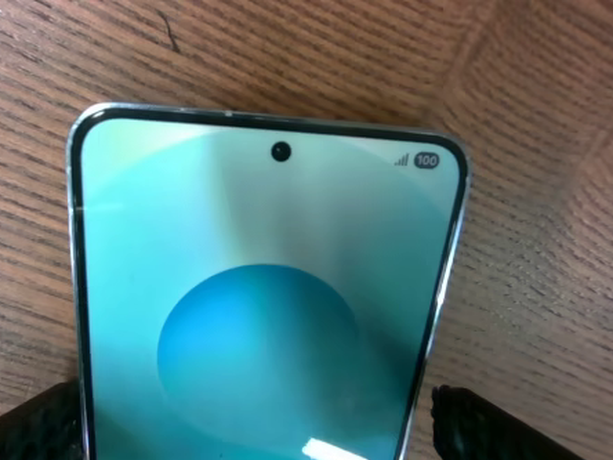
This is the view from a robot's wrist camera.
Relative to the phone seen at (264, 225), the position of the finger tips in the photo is lower.
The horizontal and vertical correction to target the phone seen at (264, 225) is 0.000 meters right and 0.042 meters up.
